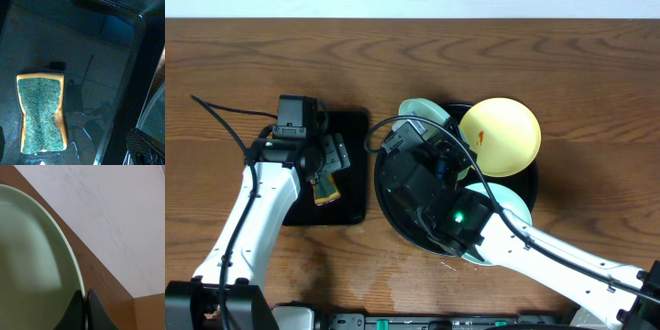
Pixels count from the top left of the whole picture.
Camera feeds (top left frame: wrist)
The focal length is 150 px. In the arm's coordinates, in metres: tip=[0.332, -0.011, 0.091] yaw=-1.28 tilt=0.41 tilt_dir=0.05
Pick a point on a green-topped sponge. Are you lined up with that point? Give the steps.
Green-topped sponge: pixel (42, 112)
Going straight down, the gripper lands at: (58, 108)
Gap right in the picture ≈ -0.018 m
Gap up in the picture ≈ -0.004 m
Picture right, in the arm's axes = (cos(yaw), sin(yaw)) = (cos(-1.28), sin(-1.28)) = (0.287, -0.958)
Picture up, in the arm's axes = (-sin(yaw), cos(yaw)) = (0.958, 0.287)
Move = gap right · picture right + gap up · picture up = -0.018 · (0.287, -0.958) + (-0.004) · (0.958, 0.287) = (-0.009, 0.016) m
Goal = tip + move = (0.332, -0.011) + (-0.009, 0.016) = (0.323, 0.005) m
Distance to move = √((-0.009)² + 0.016²) = 0.018 m
Lined up (within 0.02 m)? 0.018 < 0.02, so yes
